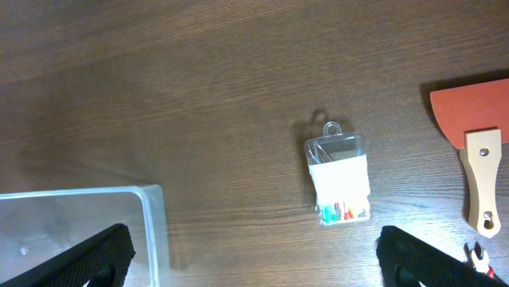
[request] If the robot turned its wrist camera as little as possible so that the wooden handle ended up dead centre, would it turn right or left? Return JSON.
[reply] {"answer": "right"}
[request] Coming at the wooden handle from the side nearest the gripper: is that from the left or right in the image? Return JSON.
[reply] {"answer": "left"}
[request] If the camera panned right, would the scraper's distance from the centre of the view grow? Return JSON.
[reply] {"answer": "no"}
